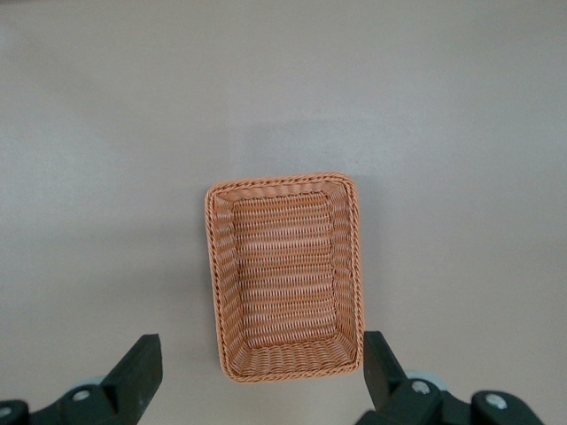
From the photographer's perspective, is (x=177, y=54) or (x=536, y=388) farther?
(x=536, y=388)

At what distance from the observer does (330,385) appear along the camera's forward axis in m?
0.638

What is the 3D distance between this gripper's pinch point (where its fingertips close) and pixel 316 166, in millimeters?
466

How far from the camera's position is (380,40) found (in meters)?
0.583

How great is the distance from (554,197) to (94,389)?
744 mm

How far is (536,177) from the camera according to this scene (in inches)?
23.87

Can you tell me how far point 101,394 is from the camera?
4.09 inches

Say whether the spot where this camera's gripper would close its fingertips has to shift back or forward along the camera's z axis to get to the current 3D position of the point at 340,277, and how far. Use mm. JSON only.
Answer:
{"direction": "forward", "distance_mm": 433}

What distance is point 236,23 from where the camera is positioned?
0.578 m

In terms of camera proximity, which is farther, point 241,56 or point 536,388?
point 536,388

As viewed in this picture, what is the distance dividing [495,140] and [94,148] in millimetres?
706

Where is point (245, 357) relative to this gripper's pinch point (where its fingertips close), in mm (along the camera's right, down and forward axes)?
(-61, 200, 454)

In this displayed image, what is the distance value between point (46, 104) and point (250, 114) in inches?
13.91

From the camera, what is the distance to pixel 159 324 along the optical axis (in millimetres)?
625

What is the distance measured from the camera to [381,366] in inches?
4.75

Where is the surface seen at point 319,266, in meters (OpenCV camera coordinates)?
(0.060, 0.095, 0.613)

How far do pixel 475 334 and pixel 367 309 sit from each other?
8.24 inches

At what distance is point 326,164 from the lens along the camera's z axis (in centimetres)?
60.2

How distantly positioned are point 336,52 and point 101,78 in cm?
40.6

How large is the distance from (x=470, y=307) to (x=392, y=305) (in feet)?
0.476

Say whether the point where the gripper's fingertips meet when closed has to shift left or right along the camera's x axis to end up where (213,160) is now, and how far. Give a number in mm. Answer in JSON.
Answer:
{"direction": "left", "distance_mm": 115}

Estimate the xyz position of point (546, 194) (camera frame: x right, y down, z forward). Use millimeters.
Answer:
(467, -35, 609)

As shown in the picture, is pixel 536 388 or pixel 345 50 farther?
pixel 536 388

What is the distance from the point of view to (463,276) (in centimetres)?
62.2

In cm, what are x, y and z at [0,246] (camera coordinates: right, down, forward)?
(-51.1, 5.9, 60.9)
